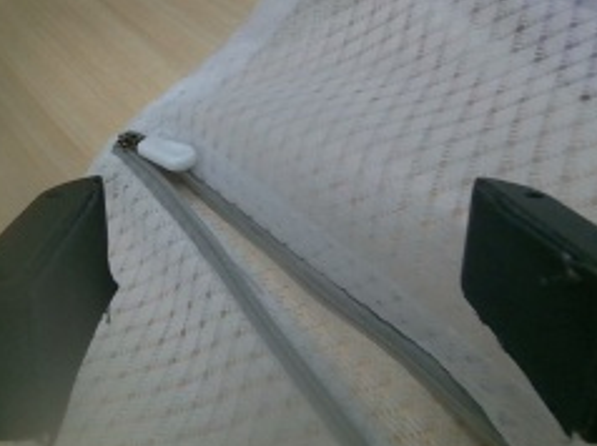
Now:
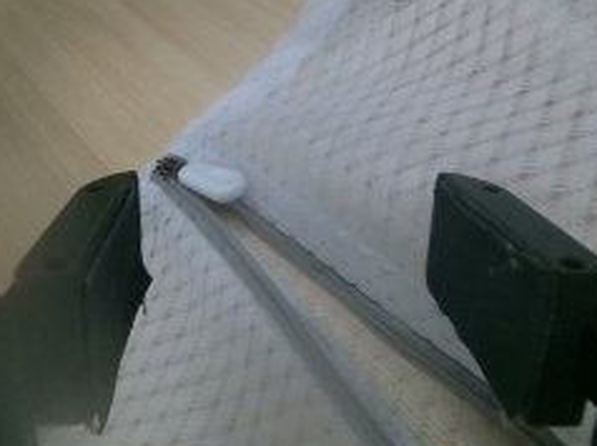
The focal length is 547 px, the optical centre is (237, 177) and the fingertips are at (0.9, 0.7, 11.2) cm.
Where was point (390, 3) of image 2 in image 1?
[329, 8]
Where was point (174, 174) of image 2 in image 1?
[133, 146]
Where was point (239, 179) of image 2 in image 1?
[191, 152]
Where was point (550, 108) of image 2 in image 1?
[452, 104]
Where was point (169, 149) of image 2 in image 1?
[130, 126]
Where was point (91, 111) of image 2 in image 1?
[61, 92]
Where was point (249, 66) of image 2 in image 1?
[205, 57]
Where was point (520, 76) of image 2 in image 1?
[429, 73]
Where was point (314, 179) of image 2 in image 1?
[257, 155]
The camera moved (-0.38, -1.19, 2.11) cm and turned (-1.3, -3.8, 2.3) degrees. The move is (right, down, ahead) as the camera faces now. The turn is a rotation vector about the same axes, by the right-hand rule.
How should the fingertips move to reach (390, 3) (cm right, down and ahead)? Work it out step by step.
In image 1: (329, 8)
Lens distortion: small
With the camera's turn undone = (329, 8) rotated by (1.3, 3.8, -2.3) degrees = (360, -12)
Shift in x = 360 - 390 = -30 px
Pixels from centre = 360 - 237 = 123 px
Depth = (focal length * move right - pixels from centre * move ahead) / shift = (547 * (-0.38) - 123 * 2.11) / (-30) = (-207.86 - 259.53) / (-30) = -467.39 / (-30) = 15.6 cm
Right of the camera = (x - centre x) * depth / focal length = (390 - 237) * 15.6 / 547 = 4.4 cm
Down from the camera = (y - centre y) * depth / focal length = (3 - 177) * 15.6 / 547 = -5.0 cm
Offset = (right, down, depth) - fingertips = (4.4, -5.0, 15.6) - (0.9, 0.7, 11.2) = (3.5, -5.7, 4.4) cm
Between the fingers? no
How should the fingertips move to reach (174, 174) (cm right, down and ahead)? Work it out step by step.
In image 1: (133, 146)
Lens distortion: small
With the camera's turn undone = (133, 146) rotated by (1.3, 3.8, -2.3) degrees = (169, 137)
Shift in y = 137 - 174 = -37 px
Pixels from centre = 137 - 177 = -40 px
Depth = (focal length * move down - pixels from centre * move ahead) / shift = (547 * (-1.19) - (-40) * 2.11) / (-37) = (-650.93 - (-84.4)) / (-37) = -566.53 / (-37) = 15.3 cm
Right of the camera = (x - centre x) * depth / focal length = (174 - 237) * 15.3 / 547 = -1.8 cm
Down from the camera = (y - centre y) * depth / focal length = (174 - 177) * 15.3 / 547 = -0.1 cm
Offset = (right, down, depth) - fingertips = (-1.8, -0.1, 15.3) - (0.9, 0.7, 11.2) = (-2.7, -0.8, 4.1) cm
Between the fingers? no
